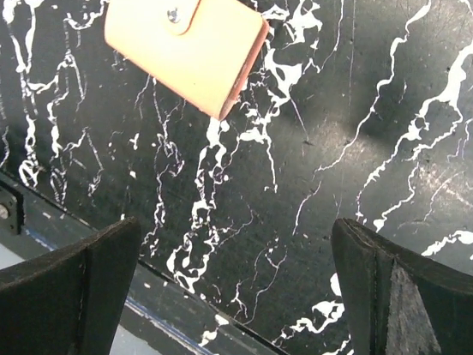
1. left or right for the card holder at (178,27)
left
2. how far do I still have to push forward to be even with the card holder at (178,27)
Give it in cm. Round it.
roughly 13 cm
